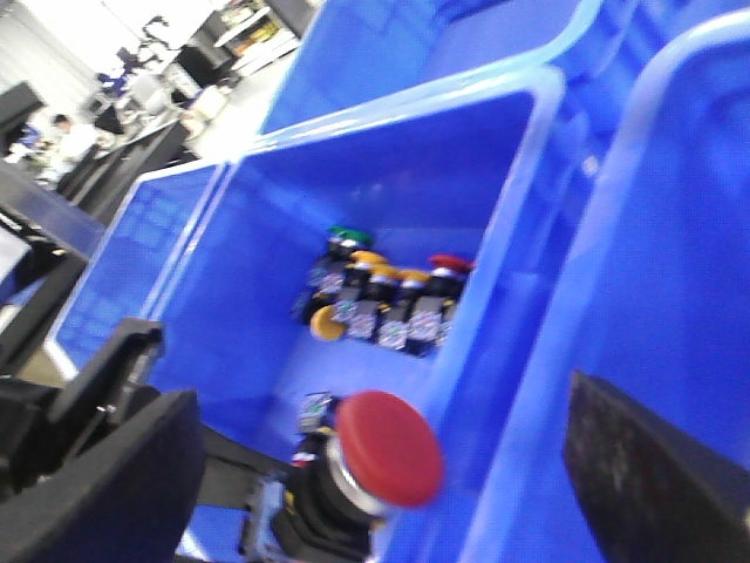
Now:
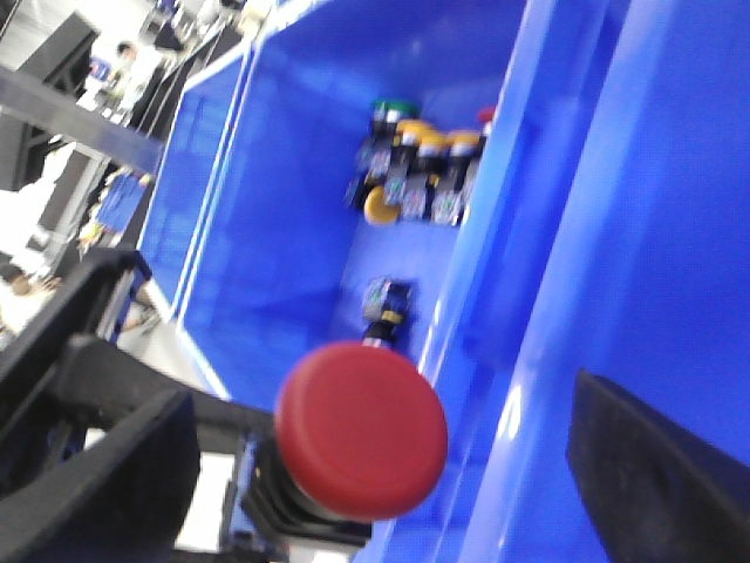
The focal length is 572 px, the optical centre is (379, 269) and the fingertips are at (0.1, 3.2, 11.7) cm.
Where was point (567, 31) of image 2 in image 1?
[529, 220]
